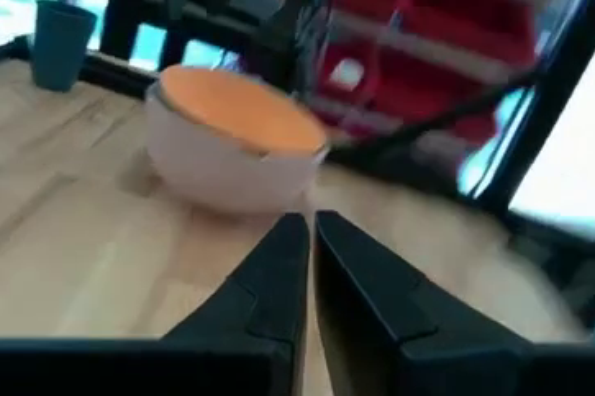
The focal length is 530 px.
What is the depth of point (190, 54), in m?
1.109
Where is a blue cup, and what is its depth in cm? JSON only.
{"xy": [63, 43], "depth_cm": 67.3}
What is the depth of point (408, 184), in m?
0.812
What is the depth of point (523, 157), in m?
0.775
